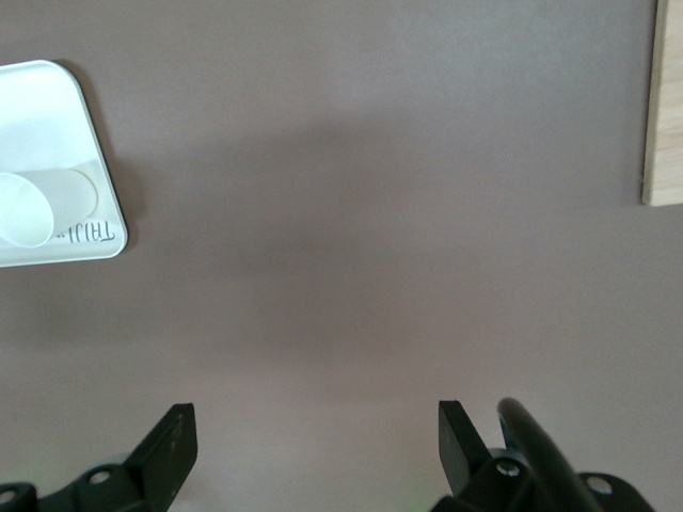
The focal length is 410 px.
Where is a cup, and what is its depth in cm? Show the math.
Position in the image: (44, 210)
Edges: (48, 171), (48, 240)
Size in pixels = 240 - 171 = 69 px
Real size ≈ 7.2 cm
Depth = focal length · real size / size in pixels = 410 · 7.2 / 69 = 42.8 cm
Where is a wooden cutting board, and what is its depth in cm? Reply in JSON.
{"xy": [663, 184], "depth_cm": 39.1}
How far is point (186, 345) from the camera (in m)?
0.55
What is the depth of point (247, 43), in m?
0.40
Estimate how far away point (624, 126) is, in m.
0.39
